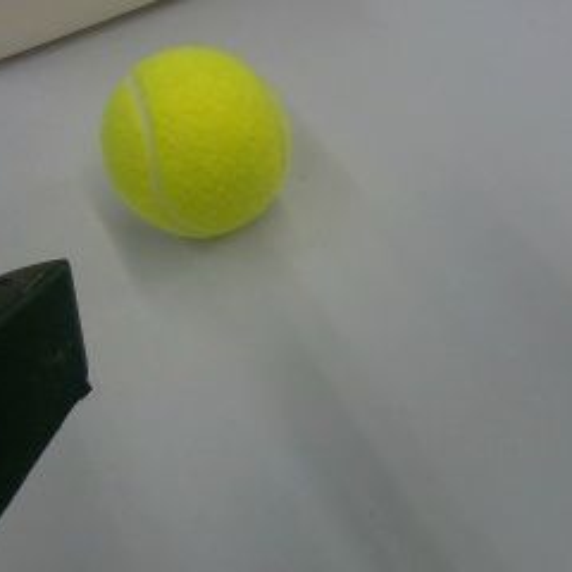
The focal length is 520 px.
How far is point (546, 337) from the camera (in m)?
0.199
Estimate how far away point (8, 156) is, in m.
0.227
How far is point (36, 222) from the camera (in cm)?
21.2
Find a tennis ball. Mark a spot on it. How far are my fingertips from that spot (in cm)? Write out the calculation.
Where the fingertips would meet: pixel (342, 315), depth ≈ 11.2 cm
Tennis ball: pixel (196, 122), depth ≈ 16.1 cm
Ahead = object depth − fingertip depth = 16.1 − 11.2 = 4.9 cm
Right of the fingertips ≈ -4.2 cm
Down from the fingertips ≈ -5.7 cm
Straight-line distance = √(ahead² + right² + down²) = √(4.9² + (-4.2)² + (-5.7)²) = 8.6 cm
